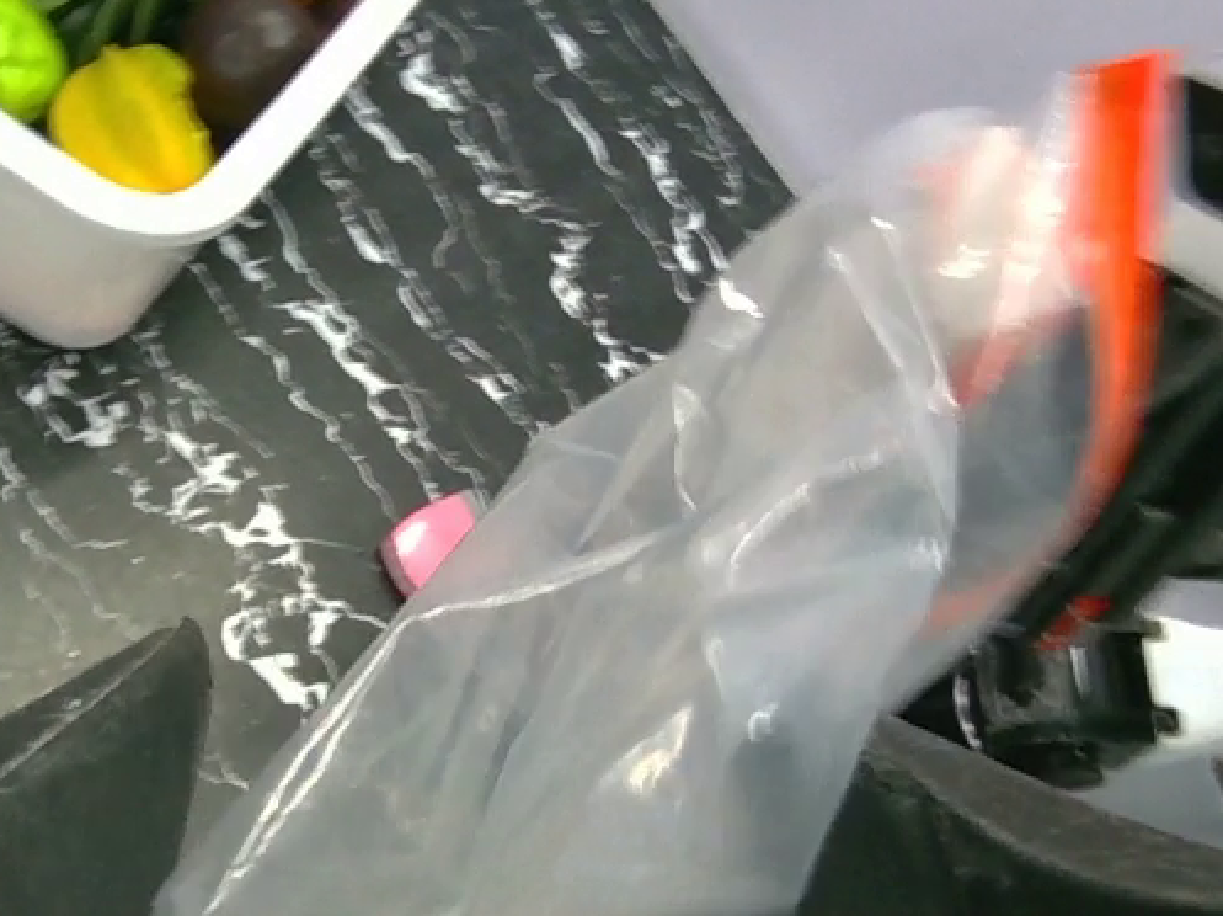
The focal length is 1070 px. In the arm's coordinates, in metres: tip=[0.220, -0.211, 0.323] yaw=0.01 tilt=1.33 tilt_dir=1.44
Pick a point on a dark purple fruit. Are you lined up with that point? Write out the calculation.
Dark purple fruit: pixel (252, 33)
Spot straight below the gripper: (73, 863)
Gap right in the picture: about 0.004 m
Gap up in the picture: about 0.316 m
Picture right, in the arm's axes = (cos(yaw), sin(yaw)) = (cos(0.01), sin(0.01)) = (1.000, 0.010)
Picture up, in the arm's axes = (-sin(yaw), cos(yaw)) = (-0.010, 1.000)
Move = gap right * picture right + gap up * picture up = 0.004 * (1.000, 0.010) + 0.316 * (-0.010, 1.000) = (0.001, 0.316) m
Target = tip + move = (0.220, -0.211) + (0.001, 0.316) = (0.221, 0.105) m
Length of the move = sqrt(0.001^2 + 0.316^2) = 0.316 m
Lined up (within 0.02 m)? 0.316 >= 0.02, so no
